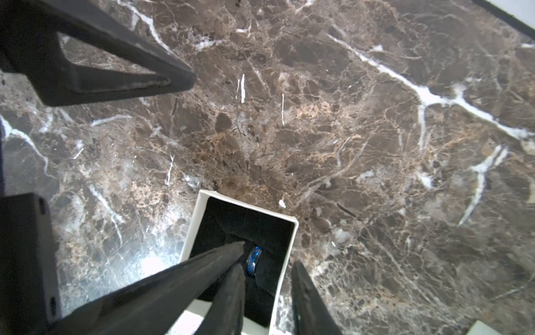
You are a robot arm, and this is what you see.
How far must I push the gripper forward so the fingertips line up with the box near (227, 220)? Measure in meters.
The box is 0.059 m ahead.
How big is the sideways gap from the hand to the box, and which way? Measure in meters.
It comes to 0.034 m to the left.
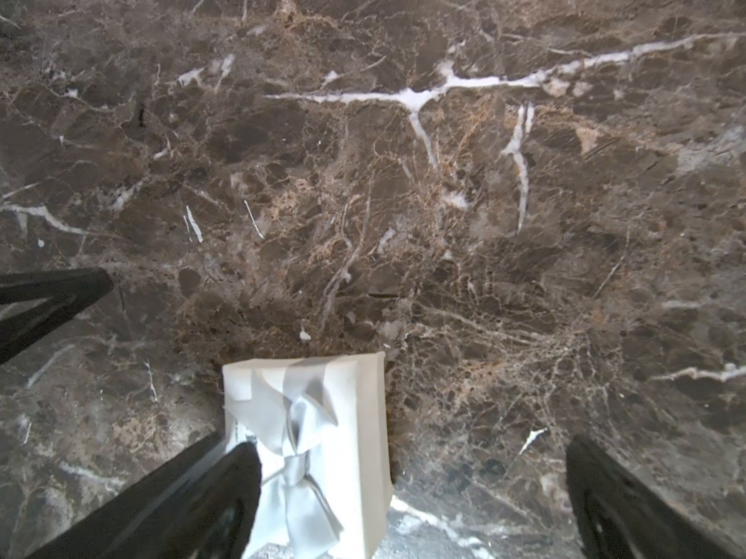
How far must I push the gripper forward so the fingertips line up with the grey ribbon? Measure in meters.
The grey ribbon is 0.036 m ahead.
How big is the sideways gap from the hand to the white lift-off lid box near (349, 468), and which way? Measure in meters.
It comes to 0.028 m to the left.
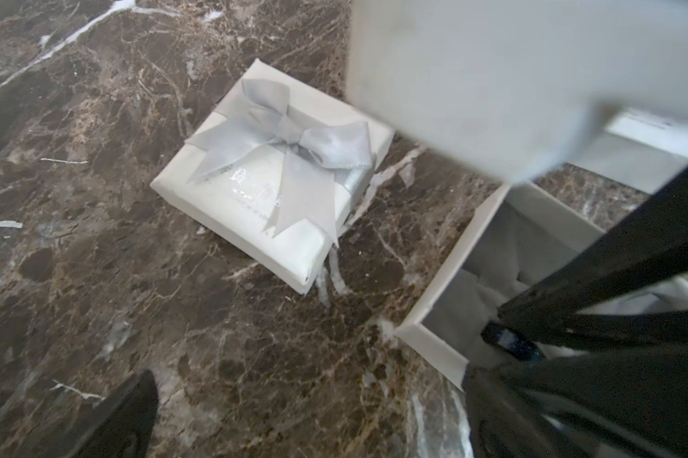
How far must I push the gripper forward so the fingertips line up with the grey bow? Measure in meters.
The grey bow is 0.054 m ahead.
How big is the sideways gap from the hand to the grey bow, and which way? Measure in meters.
It comes to 0.007 m to the right.
